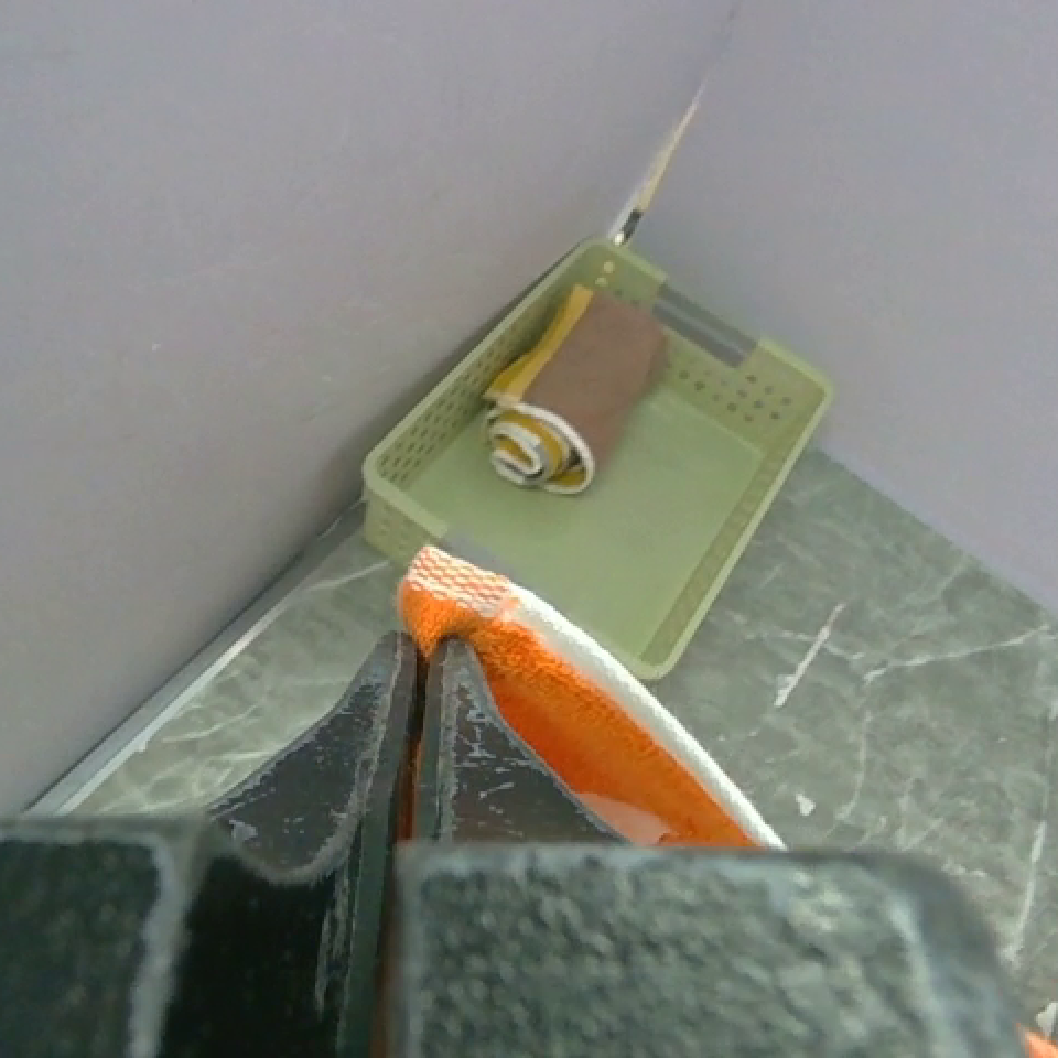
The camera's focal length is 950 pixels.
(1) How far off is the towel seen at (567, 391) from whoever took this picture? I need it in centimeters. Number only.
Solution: 62.3
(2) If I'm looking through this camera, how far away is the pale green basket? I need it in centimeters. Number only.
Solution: 65.6
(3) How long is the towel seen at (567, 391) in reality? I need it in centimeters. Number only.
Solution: 15.1
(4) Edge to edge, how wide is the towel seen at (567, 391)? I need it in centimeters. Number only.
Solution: 8.1
